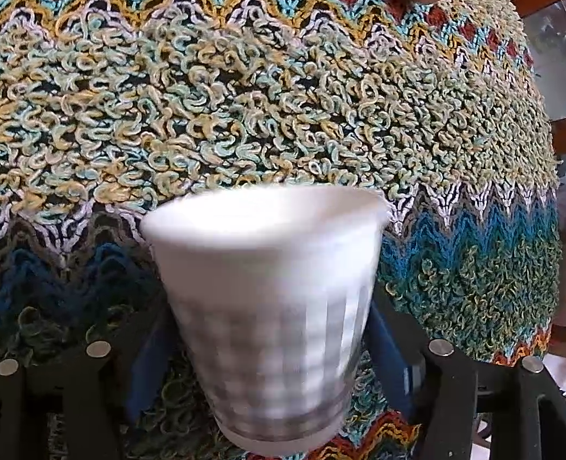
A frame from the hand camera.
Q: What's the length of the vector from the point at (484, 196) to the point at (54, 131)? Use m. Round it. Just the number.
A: 0.26
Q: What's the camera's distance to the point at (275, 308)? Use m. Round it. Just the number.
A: 0.07
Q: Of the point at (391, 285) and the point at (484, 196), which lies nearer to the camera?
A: point at (391, 285)
